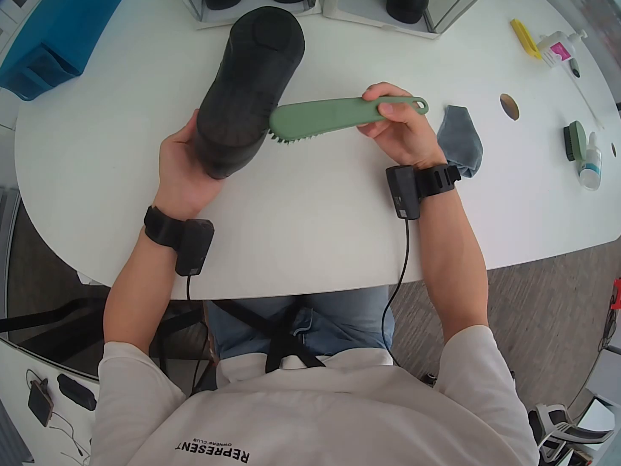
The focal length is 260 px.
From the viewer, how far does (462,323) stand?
29.7 cm

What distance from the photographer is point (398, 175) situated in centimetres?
30.3

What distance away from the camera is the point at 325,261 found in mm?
360

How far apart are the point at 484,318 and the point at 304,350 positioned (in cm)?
28.0

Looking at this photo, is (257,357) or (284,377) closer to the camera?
(284,377)

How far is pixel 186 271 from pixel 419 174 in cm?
31.2

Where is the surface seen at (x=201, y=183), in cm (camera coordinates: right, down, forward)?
(-12.6, -5.8, 27.9)

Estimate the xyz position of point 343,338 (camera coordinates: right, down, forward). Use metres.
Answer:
(0.062, 0.204, 0.474)

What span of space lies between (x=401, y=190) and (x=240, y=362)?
37.3cm

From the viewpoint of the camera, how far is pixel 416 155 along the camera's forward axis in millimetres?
296

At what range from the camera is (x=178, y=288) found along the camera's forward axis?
328 mm

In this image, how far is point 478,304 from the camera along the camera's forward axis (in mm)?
291

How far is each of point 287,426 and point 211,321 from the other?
330 mm

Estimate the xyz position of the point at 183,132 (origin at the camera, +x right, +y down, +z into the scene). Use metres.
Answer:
(-0.149, -0.119, 0.264)

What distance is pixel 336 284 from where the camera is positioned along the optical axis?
0.357 meters

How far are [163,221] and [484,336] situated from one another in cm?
40.9

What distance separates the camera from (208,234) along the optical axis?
0.272 metres

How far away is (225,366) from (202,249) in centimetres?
25.6

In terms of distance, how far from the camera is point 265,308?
1.552ft
